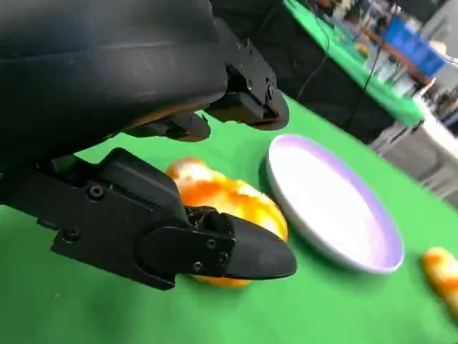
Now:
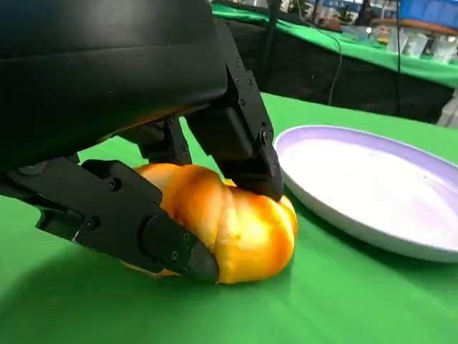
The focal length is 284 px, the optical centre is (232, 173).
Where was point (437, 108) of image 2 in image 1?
[377, 130]
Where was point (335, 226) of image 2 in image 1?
[298, 228]
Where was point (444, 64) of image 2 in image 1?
[398, 96]
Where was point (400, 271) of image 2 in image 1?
[327, 268]
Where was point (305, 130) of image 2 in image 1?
[291, 138]
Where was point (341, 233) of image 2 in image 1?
[299, 233]
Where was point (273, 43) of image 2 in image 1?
[273, 17]
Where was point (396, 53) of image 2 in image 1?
[369, 71]
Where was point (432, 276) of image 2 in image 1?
[343, 274]
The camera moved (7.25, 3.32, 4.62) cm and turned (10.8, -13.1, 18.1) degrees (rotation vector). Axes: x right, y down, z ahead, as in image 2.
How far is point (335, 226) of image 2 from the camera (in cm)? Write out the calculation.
In image 1: (298, 228)
Lens distortion: small
With the camera's turn undone = (298, 228) rotated by (-10.8, 13.1, -18.1) degrees = (402, 255)
Shift in x = 402 - 335 = 67 px
Pixels from centre = 402 - 232 = 170 px
Depth = (focal length × move right - pixels from centre × move ahead) / shift = (284 × 7.25 - 170 × 4.62) / 67 = (2059 - 785.4) / 67 = 1273.6 / 67 = 19.0 cm
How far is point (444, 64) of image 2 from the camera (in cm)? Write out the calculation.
In image 1: (398, 96)
Lens distortion: small
With the camera's turn undone = (398, 96) rotated by (-10.8, 13.1, -18.1) degrees = (457, 80)
Shift in y = 80 - 64 = 16 px
Pixels from centre = 80 - 173 = -93 px
Depth = (focal length × move down - pixels from centre × move ahead) / shift = (284 × 3.32 - (-93) × 4.62) / 16 = (942.88 - (-429.66)) / 16 = 1372.54 / 16 = 85.8 cm
